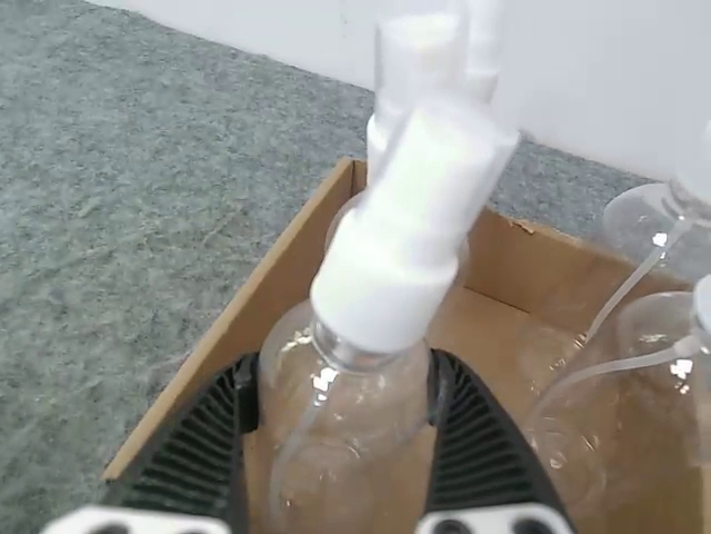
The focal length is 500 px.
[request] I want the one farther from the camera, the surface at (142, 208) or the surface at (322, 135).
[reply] The surface at (322, 135).
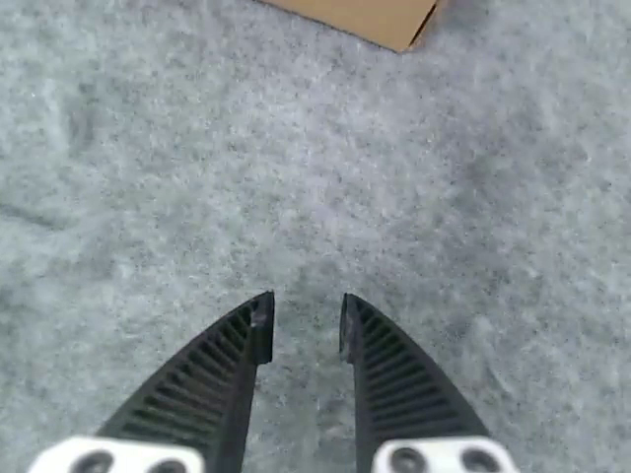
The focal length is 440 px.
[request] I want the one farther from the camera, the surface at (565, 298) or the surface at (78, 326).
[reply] The surface at (565, 298).
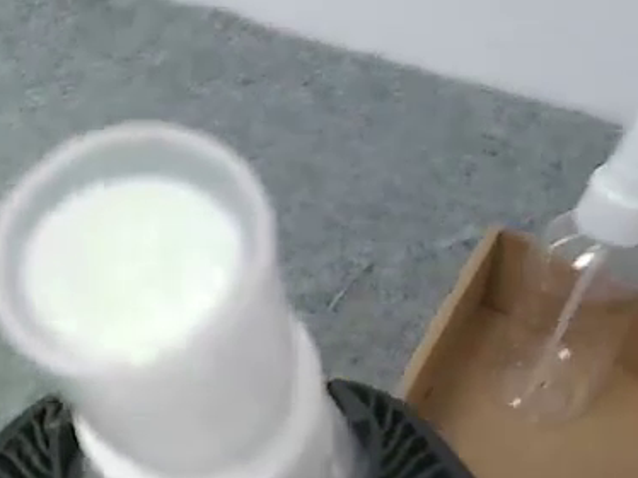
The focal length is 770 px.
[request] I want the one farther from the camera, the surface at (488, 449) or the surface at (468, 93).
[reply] The surface at (468, 93).
